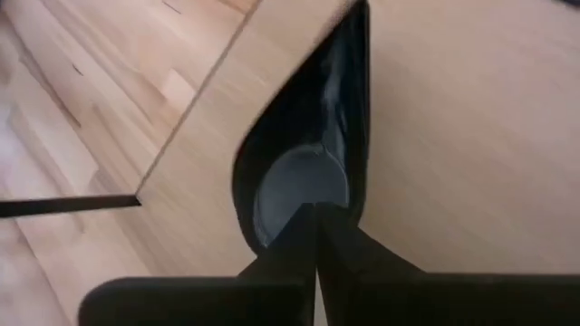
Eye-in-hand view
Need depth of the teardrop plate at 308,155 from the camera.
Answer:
approx. 12.2 cm
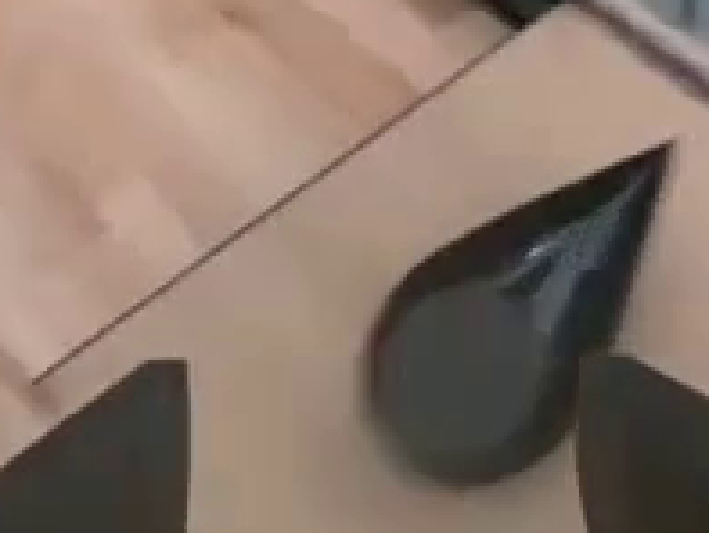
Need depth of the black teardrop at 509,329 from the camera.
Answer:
approx. 28.5 cm
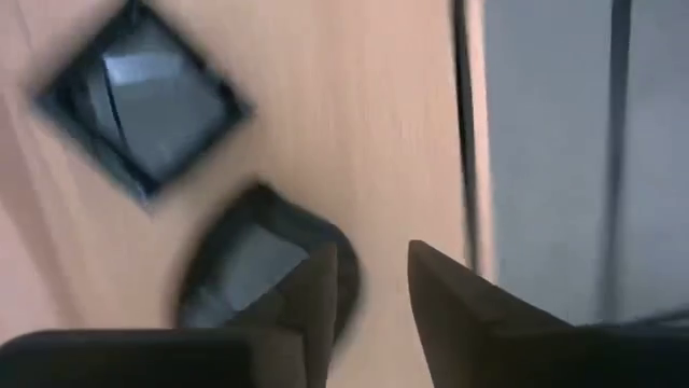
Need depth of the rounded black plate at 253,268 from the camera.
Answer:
approx. 18.5 cm
